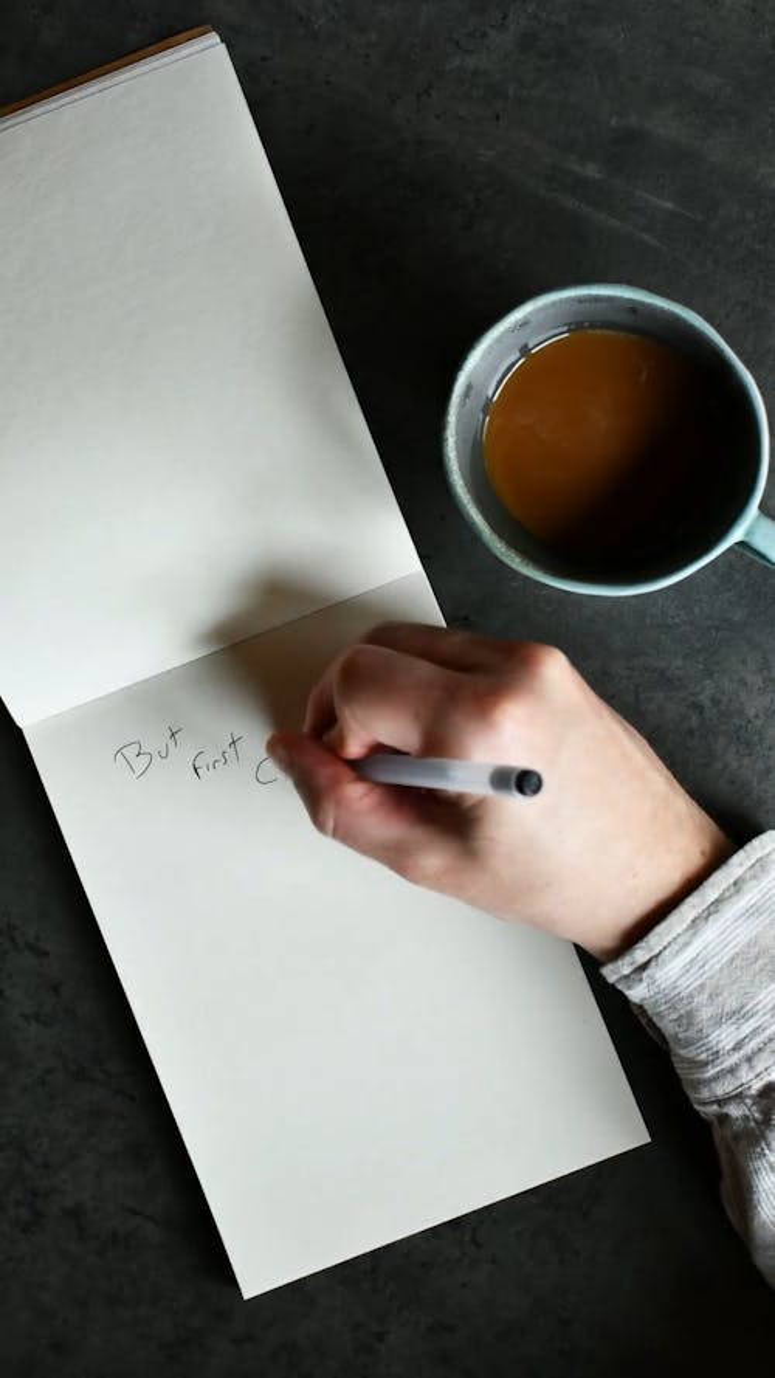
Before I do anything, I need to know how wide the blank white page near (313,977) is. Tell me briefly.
My estimate is 15.2 centimetres.

